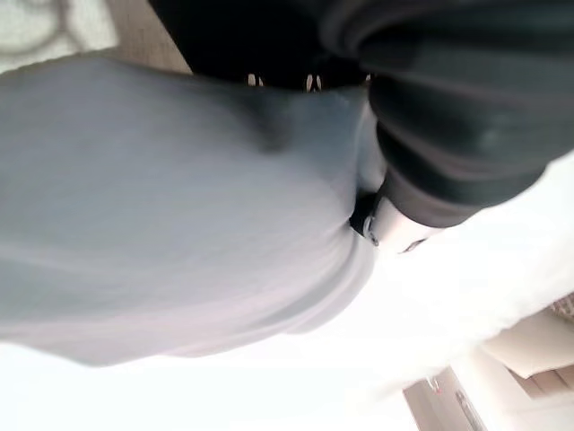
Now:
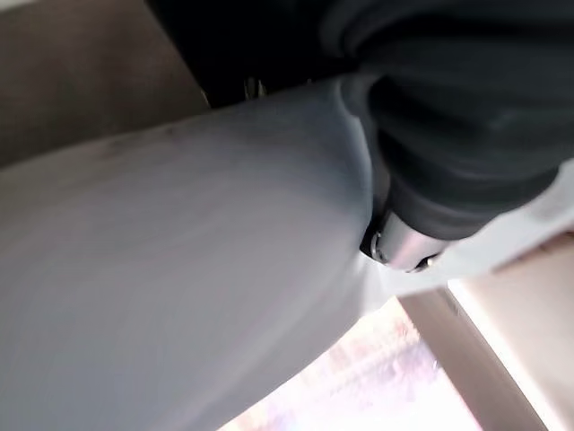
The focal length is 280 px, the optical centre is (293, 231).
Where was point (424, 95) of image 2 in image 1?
on the gripper
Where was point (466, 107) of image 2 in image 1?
on the gripper
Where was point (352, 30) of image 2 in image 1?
on the gripper
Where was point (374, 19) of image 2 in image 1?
on the gripper
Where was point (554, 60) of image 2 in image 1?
on the gripper
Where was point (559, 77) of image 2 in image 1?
on the gripper
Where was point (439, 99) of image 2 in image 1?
on the gripper
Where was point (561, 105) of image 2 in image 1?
on the gripper
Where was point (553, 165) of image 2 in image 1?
on the gripper
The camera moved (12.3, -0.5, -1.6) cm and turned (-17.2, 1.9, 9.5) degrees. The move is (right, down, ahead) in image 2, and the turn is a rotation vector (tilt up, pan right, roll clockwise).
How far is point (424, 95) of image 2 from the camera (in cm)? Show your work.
Match in image 1: it moves with the camera, so can't triangulate
Depth by eye ≈ 8.6 cm
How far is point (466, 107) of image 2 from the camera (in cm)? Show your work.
Match in image 1: it moves with the camera, so can't triangulate
Depth by eye ≈ 7.7 cm
